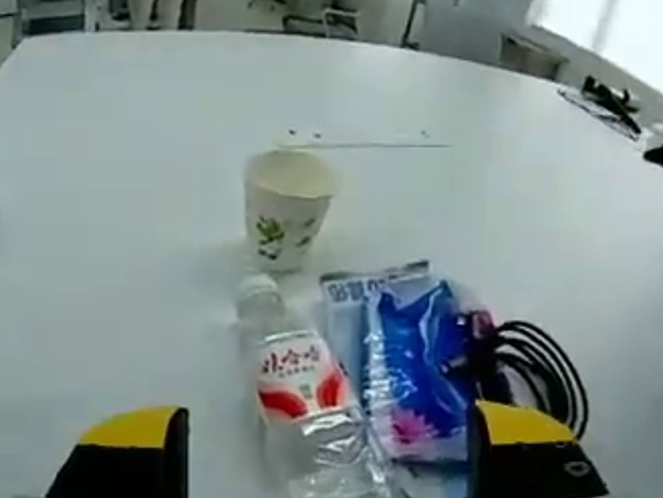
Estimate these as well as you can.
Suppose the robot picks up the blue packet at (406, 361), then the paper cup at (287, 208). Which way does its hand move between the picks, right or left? left
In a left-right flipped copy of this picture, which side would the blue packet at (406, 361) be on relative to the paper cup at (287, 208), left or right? left
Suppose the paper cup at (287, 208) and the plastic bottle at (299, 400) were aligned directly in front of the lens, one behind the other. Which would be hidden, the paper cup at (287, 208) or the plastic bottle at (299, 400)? the paper cup
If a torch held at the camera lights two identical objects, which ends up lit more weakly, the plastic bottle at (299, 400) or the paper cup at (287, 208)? the paper cup
